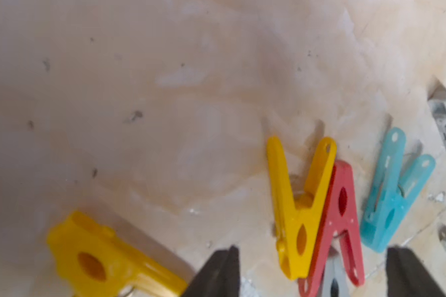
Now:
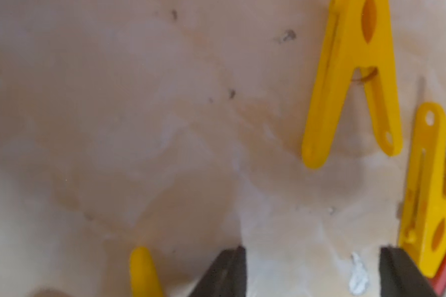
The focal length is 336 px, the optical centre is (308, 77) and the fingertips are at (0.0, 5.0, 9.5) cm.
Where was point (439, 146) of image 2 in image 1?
[280, 170]
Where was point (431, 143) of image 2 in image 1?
[275, 169]
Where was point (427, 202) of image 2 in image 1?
[284, 217]
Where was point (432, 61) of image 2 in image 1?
[271, 104]
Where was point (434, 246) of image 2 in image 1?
[300, 250]
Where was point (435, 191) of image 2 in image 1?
[288, 206]
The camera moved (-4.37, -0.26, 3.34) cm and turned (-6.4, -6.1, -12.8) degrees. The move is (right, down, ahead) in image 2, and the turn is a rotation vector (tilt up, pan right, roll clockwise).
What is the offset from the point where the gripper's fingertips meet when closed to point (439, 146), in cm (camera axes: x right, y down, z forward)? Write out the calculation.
In image 1: (280, 170)
Lens distortion: small
Without the rotation = (280, 170) rotated by (6.4, 6.1, 12.8) degrees = (301, 126)
Parallax in x = 301 - 439 = -138 px
Pixels from centre = 301 - 308 = -7 px
Depth = (focal length · move right - pixels from centre · move ahead) / parallax = (336 · (-4.37) - (-7) · 3.34) / (-138) = (-1468.32 - (-23.38)) / (-138) = -1444.94 / (-138) = 10.5 cm
Right of the camera ≈ 4.1 cm
Down from the camera ≈ 2.0 cm
From the fingertips = (right, down, depth) - fingertips = (4.1, 2.0, 10.5) - (0.0, 5.0, 9.5) = (4.1, -3.0, 1.0) cm
Between the fingers? no
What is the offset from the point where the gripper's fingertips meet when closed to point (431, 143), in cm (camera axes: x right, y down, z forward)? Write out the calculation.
In image 1: (275, 169)
Lens distortion: small
Without the rotation = (275, 169) rotated by (6.4, 6.1, 12.8) degrees = (296, 124)
Parallax in x = 296 - 431 = -135 px
Pixels from centre = 296 - 308 = -12 px
Depth = (focal length · move right - pixels from centre · move ahead) / parallax = (336 · (-4.37) - (-12) · 3.34) / (-135) = (-1468.32 - (-40.08)) / (-135) = -1428.24 / (-135) = 10.6 cm
Right of the camera = (x - centre x) · depth / focal length = (431 - 308) · 10.6 / 336 = 3.9 cm
Down from the camera = (y - centre y) · depth / focal length = (143 - 77) · 10.6 / 336 = 2.1 cm
From the fingertips = (right, down, depth) - fingertips = (3.9, 2.1, 10.6) - (0.0, 5.0, 9.5) = (3.9, -2.9, 1.1) cm
Between the fingers? no
